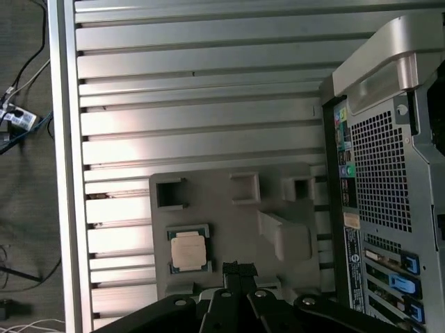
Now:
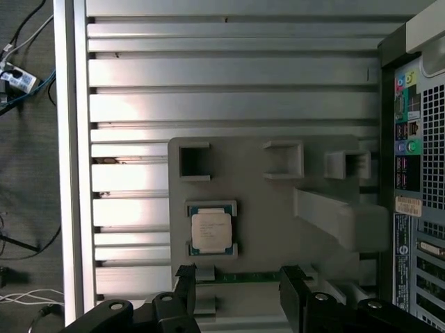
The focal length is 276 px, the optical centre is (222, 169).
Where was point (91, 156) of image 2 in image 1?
[85, 193]
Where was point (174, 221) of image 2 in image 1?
[156, 245]
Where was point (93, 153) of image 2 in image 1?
[87, 191]
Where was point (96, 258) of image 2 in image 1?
[92, 281]
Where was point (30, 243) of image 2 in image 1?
[33, 273]
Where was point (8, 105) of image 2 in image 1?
[10, 142]
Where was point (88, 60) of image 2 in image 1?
[80, 114]
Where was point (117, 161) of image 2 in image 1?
[108, 196]
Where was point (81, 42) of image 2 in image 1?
[74, 100]
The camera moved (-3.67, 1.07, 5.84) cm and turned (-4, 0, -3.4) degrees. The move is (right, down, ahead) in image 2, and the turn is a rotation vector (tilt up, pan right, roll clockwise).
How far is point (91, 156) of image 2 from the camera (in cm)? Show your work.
Same point in image 1: (85, 193)
Lens distortion: small
Corrected for the turn = (85, 193) rotated by (4, 0, 3.4) degrees = (85, 166)
Disparity in y = 166 - 156 = 10 px
Pixels from centre = 166 - 169 = -3 px
Depth = (focal length × move down - pixels from centre × move ahead) / disparity = (276 × 1.07 - (-3) × 5.84) / 10 = (295.32 - (-17.52)) / 10 = 312.84 / 10 = 31.3 cm
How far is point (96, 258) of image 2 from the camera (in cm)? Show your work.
Same point in image 1: (92, 281)
Lens distortion: small
Corrected for the turn = (92, 281) rotated by (4, 0, 3.4) degrees = (89, 252)
Disparity in x = 89 - 96 = -7 px, too small to triangulate
Estimated depth ≈ 31.6 cm
